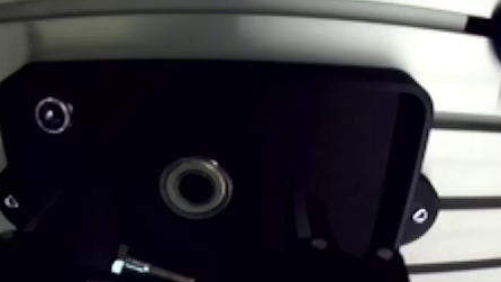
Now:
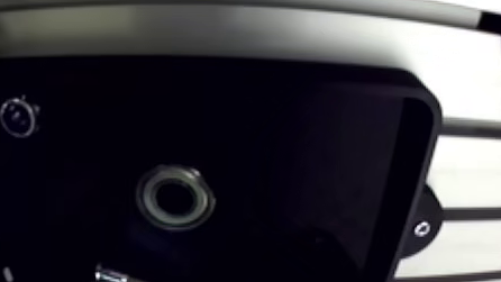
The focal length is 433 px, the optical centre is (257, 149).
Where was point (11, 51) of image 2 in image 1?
[45, 55]
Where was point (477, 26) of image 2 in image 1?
[465, 29]
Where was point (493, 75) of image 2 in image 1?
[480, 73]
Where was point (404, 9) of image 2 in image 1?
[397, 16]
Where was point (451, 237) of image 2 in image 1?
[447, 225]
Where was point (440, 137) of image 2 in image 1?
[433, 130]
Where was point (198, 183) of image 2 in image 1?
[217, 173]
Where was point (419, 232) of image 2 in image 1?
[417, 218]
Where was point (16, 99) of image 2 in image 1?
[50, 98]
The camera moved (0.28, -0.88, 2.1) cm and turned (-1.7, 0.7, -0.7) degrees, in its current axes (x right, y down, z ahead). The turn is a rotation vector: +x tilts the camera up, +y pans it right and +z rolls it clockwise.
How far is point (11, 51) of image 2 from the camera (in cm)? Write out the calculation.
Match in image 1: (45, 55)
Lens distortion: too large to triangulate
Depth: about 15.8 cm
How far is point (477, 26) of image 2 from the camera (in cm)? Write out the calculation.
Match in image 1: (465, 29)
Lens distortion: too large to triangulate
Depth: about 16.4 cm
